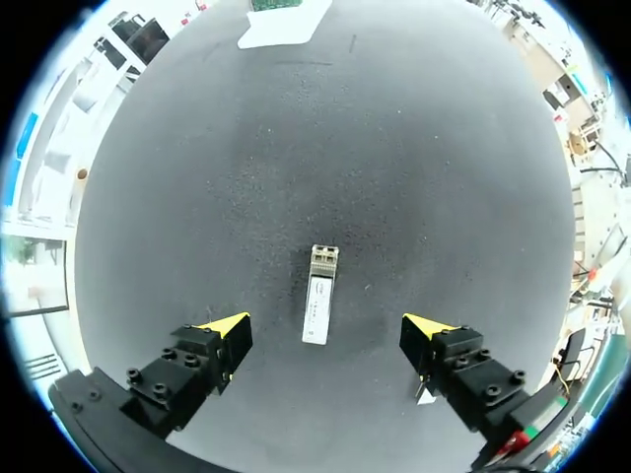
I'd like the distance from the camera to the optical module at [317, 297]. Reply in plain English. Answer: Its depth is about 108 mm.
I want to know how far the point at [316, 350] is from the camera. Reply in plain English. Answer: 111 mm from the camera.
What's the depth of the point at [486, 199] in this frame? Reply in plain English. Answer: The camera is 116 mm from the point at [486, 199].
I'm checking: the point at [192, 272] further than 58 mm from the camera? Reply YES or NO. Answer: YES
Need depth of the point at [332, 277] from the camera. Reply in plain English. Answer: Roughly 109 mm from the viewpoint.
